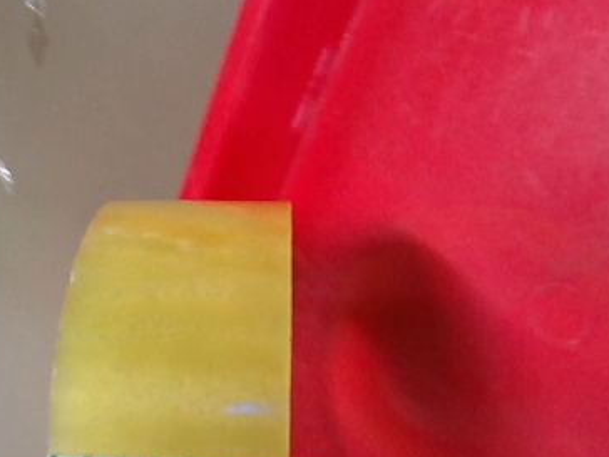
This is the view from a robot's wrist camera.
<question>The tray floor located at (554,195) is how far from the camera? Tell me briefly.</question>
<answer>The tray floor located at (554,195) sits about 17.6 cm away.</answer>
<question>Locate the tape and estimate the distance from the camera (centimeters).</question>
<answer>(179,345), 12.7 cm</answer>
